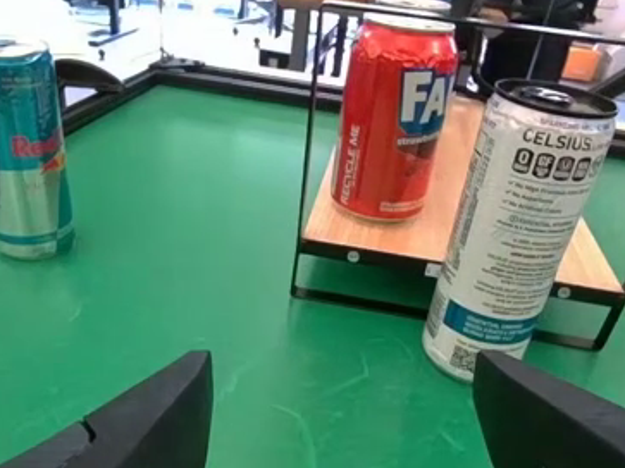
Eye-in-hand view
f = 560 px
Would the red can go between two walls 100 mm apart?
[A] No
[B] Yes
B
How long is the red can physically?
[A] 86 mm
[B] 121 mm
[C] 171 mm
B
